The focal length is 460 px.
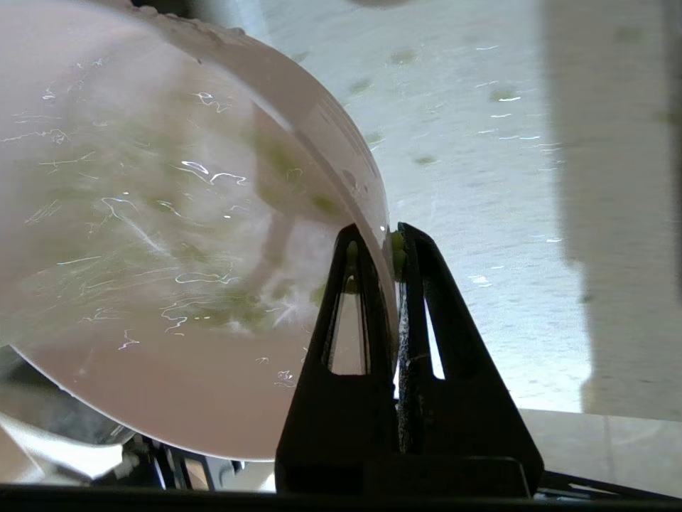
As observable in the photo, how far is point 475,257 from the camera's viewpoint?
0.34 metres

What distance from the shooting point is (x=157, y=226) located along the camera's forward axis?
0.19 m

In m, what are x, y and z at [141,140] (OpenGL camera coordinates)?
(-0.074, 0.043, -0.170)

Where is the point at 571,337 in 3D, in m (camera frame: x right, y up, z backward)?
(0.175, -0.062, -0.347)

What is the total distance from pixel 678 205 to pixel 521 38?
5.39 inches

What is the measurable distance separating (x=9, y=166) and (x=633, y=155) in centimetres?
31.1

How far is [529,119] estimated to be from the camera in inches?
11.02

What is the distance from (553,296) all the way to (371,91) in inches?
7.78

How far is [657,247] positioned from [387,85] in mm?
202

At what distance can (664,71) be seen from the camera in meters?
0.24

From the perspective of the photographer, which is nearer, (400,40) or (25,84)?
(25,84)

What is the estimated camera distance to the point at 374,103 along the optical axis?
1.033ft

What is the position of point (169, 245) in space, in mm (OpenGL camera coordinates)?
(-74, 4, -198)

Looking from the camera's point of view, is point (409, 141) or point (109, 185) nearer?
point (109, 185)

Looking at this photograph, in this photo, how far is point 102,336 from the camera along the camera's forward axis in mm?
201

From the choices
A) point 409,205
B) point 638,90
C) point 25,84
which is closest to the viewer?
point 25,84

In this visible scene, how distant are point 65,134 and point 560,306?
0.32 metres

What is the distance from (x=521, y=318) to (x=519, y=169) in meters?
0.12

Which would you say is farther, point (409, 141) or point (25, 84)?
point (409, 141)

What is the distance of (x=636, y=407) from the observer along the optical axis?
356mm

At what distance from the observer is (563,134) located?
0.28 m

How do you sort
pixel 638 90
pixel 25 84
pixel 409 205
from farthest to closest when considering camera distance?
pixel 409 205 → pixel 638 90 → pixel 25 84

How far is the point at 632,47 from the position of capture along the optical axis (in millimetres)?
240
